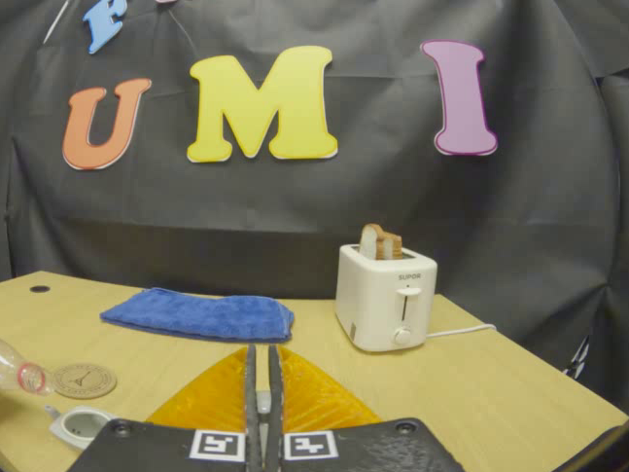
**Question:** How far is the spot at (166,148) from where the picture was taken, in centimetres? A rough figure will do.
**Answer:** 75 centimetres

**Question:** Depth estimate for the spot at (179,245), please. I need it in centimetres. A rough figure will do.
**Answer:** 76 centimetres

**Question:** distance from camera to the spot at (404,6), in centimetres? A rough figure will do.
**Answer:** 62 centimetres

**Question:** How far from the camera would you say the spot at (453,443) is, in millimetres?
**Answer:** 243 millimetres

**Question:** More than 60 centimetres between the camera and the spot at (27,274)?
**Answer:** yes

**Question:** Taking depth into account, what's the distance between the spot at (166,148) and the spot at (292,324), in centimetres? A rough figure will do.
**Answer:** 59 centimetres

